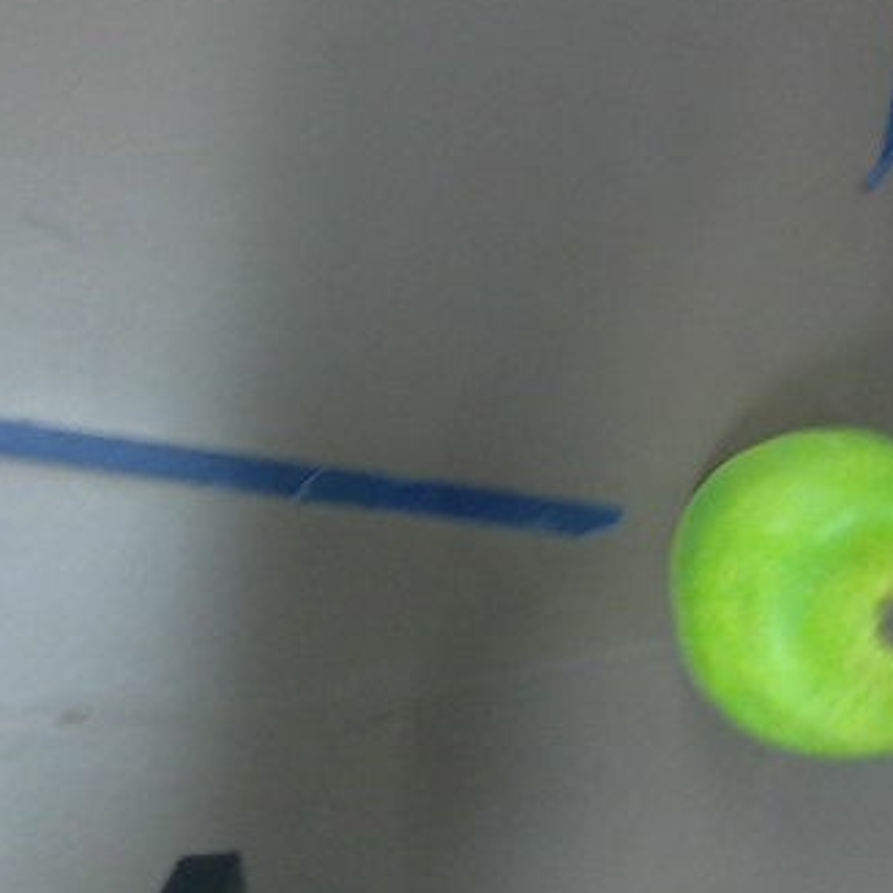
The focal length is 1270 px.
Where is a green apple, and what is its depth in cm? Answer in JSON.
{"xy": [842, 596], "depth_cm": 27.4}
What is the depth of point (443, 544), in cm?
33.4
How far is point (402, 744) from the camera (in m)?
0.341
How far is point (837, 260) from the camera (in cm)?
33.2
